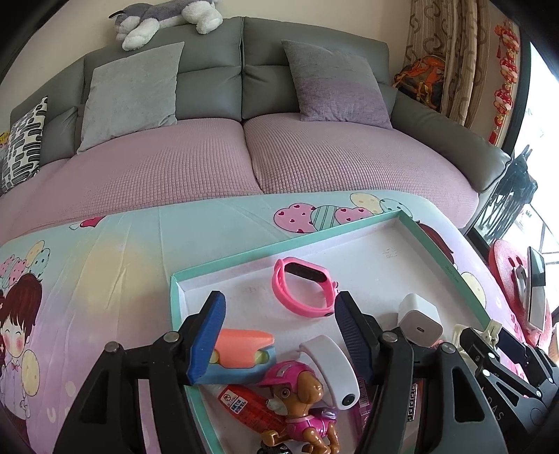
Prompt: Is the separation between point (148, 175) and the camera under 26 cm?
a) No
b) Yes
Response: a)

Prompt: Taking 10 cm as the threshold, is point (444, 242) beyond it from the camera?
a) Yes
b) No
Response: a)

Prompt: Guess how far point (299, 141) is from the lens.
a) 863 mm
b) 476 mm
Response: b)

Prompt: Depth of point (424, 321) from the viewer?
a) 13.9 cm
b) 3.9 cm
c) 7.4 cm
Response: a)

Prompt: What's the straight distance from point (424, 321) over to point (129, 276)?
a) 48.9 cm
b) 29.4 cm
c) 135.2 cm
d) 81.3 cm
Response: b)

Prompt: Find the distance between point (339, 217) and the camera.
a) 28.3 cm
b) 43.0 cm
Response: a)

